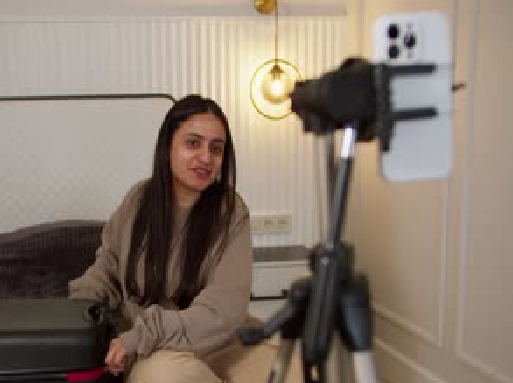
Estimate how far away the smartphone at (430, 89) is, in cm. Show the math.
Edge pixels: (410, 12), (418, 181)
Actual size across the view ≈ 22.0 cm
Size in the image = √((418 - 410)² + (181 - 12)²) = 169 px
Focal length ≈ 690 px
Distance = focal length × actual size / size in the image = 690 × 22.0 / 169 = 89.8 cm
